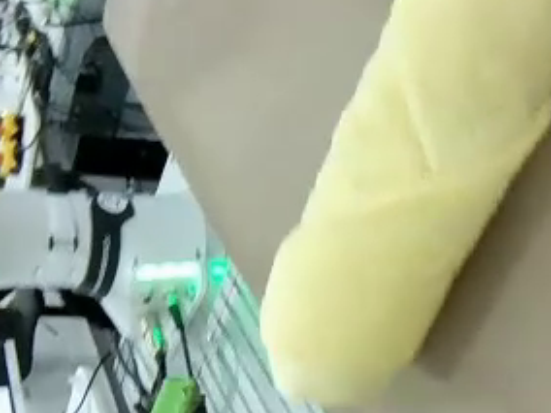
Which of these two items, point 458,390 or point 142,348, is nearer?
point 458,390

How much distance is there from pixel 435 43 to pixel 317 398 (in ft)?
0.545

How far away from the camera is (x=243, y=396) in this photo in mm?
777

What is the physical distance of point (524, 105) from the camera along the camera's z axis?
25.2cm

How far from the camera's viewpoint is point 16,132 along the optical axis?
196.1cm

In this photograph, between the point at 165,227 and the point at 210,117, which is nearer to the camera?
the point at 210,117

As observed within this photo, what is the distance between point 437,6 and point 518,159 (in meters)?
0.070

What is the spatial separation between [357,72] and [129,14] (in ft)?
1.520

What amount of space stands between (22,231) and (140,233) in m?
0.145

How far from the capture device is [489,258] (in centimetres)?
30.5

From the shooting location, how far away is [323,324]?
302mm

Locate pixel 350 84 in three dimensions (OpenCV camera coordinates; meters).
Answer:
(0.043, -0.072, 0.408)

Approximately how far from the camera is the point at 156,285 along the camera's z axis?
829mm

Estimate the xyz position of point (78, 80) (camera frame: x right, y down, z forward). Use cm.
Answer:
(-56.5, -35.1, 192.5)

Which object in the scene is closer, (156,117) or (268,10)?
(268,10)

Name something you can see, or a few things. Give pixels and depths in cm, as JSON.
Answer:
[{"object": "pale yellow towel", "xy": [433, 146], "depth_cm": 26.2}]

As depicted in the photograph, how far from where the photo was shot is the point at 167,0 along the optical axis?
0.684 m

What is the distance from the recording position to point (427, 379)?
0.333 m
